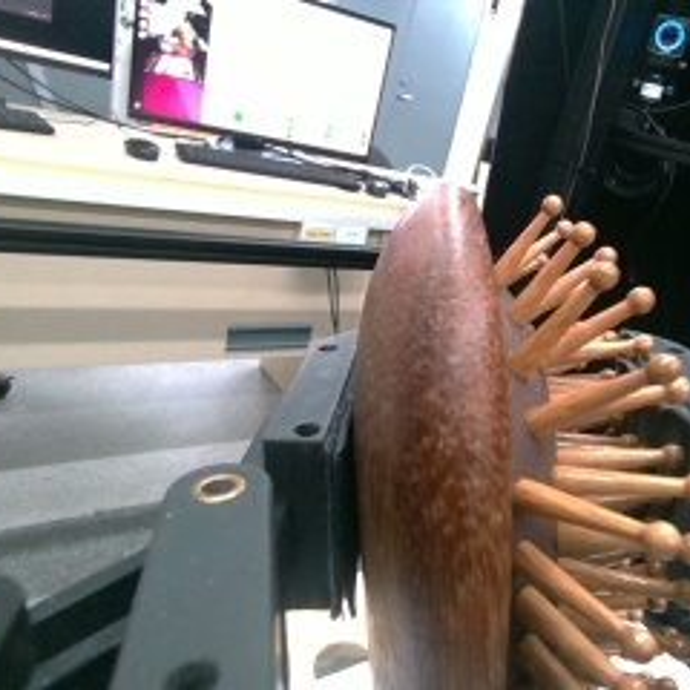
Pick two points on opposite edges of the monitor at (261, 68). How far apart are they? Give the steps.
Physical size ≈ 59.8 cm
Endpoints: (133, 45), (379, 90)
Apparent size = √((379 - 133)² + (90 - 45)²) = 250 px
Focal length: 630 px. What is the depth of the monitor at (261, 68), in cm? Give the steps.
Depth = focal length · physical size / apparent size = 630 · 59.8 / 250 = 150.7 cm
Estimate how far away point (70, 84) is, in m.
1.459
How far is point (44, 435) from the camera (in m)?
1.526
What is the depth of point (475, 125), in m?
4.608
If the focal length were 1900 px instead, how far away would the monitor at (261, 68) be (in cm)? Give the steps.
Depth = focal length · physical size / apparent size = 1900 · 59.8 / 250 = 454.5 cm
